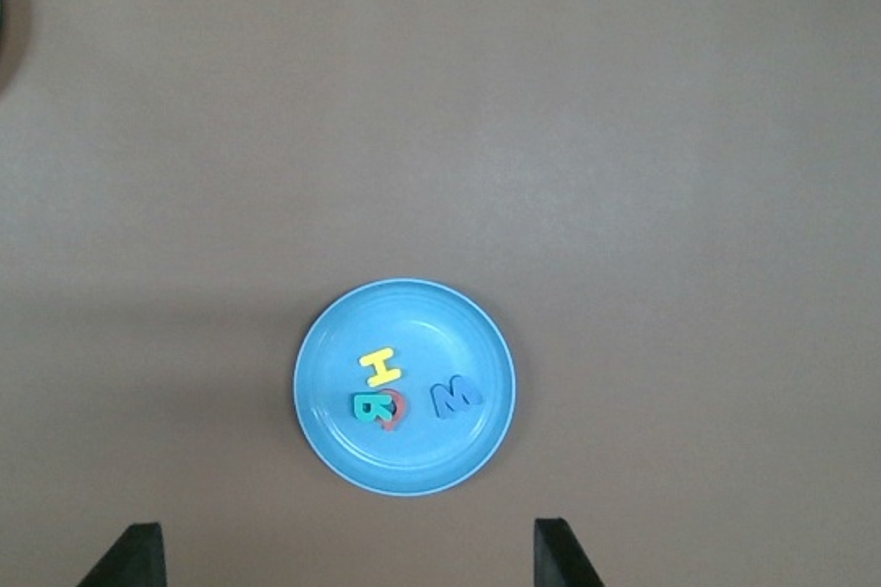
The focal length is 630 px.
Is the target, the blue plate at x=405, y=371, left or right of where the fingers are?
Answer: right
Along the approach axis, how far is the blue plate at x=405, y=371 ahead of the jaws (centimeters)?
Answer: 40.9 cm
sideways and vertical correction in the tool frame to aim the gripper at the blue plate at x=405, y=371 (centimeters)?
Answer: right by 2.7 cm, down by 5.3 cm
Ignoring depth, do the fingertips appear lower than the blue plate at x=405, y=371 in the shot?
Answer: yes
